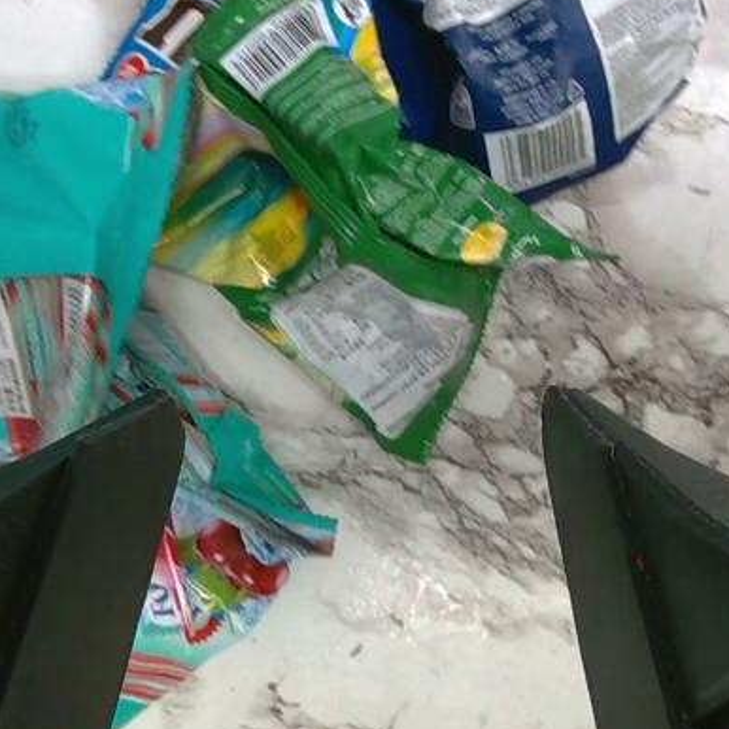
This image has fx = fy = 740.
1. Quick check: the green packet @ (352, 208) or the bag @ (588, 10), which is closer to the claw?
(1) the green packet (2) the bag
1
